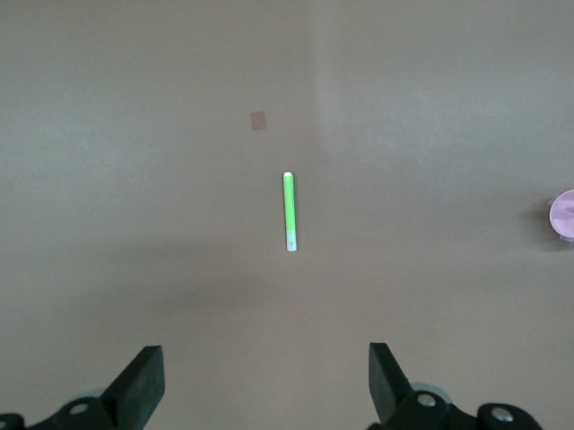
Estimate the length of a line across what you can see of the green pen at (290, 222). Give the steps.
True size ~ 13.3 cm
Endpoints: (288, 172), (292, 251)
Size in pixels = sqrt((292 - 288)**2 + (251 - 172)**2) = 79 px
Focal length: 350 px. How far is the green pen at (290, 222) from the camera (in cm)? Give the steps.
Distance = focal length * true size / size in pixels = 350 * 13.3 / 79 = 58.9 cm
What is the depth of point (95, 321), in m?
0.623
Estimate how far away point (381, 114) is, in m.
0.567
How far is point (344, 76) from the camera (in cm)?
56.1
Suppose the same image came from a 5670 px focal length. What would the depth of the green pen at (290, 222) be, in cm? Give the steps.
Distance = focal length * true size / size in pixels = 5670 * 13.3 / 79 = 954.6 cm
